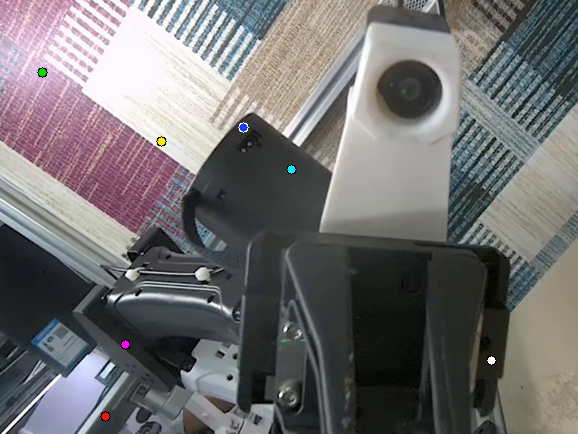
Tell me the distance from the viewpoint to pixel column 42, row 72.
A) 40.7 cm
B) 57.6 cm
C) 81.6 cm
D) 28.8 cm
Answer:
C
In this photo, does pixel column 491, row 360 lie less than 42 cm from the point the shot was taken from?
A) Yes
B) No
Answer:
A
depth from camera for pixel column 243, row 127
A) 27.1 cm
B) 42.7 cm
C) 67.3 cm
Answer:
A
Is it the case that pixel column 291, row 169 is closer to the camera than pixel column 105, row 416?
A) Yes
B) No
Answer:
A
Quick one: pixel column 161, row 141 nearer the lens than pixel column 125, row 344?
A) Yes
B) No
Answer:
B
